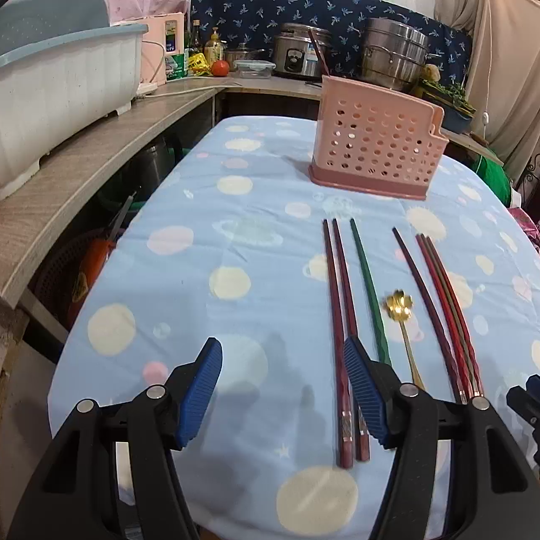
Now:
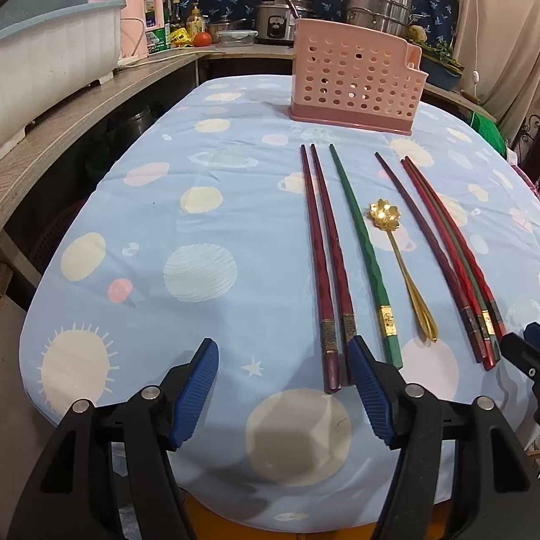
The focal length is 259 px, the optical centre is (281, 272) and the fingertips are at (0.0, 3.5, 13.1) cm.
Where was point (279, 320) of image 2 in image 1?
[305, 412]
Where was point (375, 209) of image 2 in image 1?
[391, 302]
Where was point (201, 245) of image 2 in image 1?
[232, 335]
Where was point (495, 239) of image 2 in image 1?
[496, 316]
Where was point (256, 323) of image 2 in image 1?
[285, 414]
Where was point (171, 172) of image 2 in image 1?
[196, 242]
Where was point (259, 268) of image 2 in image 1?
[287, 363]
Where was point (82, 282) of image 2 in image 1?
[115, 359]
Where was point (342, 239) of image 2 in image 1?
[360, 331]
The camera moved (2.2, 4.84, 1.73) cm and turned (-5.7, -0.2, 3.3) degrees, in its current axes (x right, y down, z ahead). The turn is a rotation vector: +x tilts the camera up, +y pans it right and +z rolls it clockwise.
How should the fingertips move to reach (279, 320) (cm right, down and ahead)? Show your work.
In image 1: (305, 412)
Lens distortion: too large to triangulate
Estimated depth ≈ 14.2 cm
Right of the camera = (x - centre x) · depth / focal length = (279 - 281) · 14.2 / 259 = -0.1 cm
Down from the camera = (y - centre y) · depth / focal length = (320 - 272) · 14.2 / 259 = 2.6 cm
From the fingertips = (right, down, depth) - fingertips = (-0.1, 2.6, 14.2) - (0.0, 3.5, 13.1) = (-0.1, -0.9, 1.1) cm
Between the fingers? maybe
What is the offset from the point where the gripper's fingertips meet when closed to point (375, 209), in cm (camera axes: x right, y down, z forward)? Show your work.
In image 1: (391, 302)
Lens distortion: too large to triangulate
Estimated depth ≈ 19.2 cm
Right of the camera ≈ 7.5 cm
Down from the camera ≈ -5.0 cm
From the fingertips = (right, down, depth) - fingertips = (7.5, -5.0, 19.2) - (0.0, 3.5, 13.1) = (7.5, -8.5, 6.1) cm
Between the fingers? no
